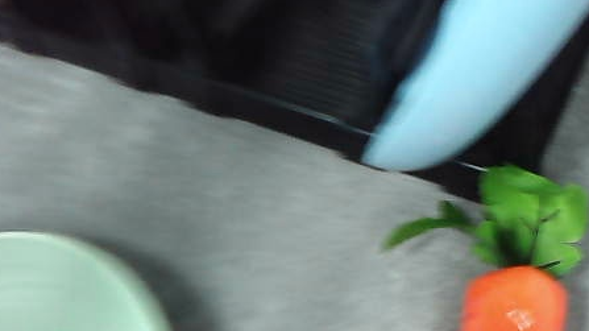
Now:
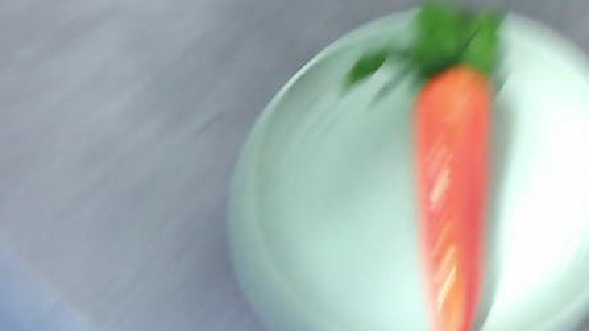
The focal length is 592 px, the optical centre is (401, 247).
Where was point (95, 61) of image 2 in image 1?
out of view
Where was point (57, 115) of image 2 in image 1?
out of view
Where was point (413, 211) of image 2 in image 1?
out of view
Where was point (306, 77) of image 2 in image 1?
out of view
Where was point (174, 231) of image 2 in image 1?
out of view
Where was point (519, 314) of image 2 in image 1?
out of view
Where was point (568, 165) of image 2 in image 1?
out of view
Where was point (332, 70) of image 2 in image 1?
out of view
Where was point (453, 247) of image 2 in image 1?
out of view
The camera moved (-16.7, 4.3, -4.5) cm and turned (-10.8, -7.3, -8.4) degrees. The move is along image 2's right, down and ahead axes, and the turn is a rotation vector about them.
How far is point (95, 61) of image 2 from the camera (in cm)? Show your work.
Match in image 1: out of view, so can't triangulate
Depth by eye ≈ 39.0 cm
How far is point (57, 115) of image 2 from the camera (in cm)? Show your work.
Match in image 1: out of view, so can't triangulate
Depth by eye ≈ 38.3 cm
